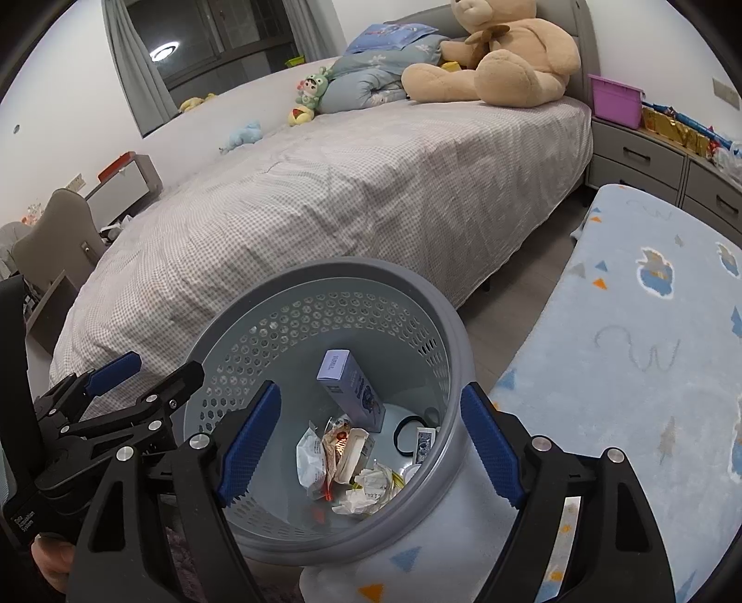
estimated width of the small lilac box at <341, 375> (inches):
2
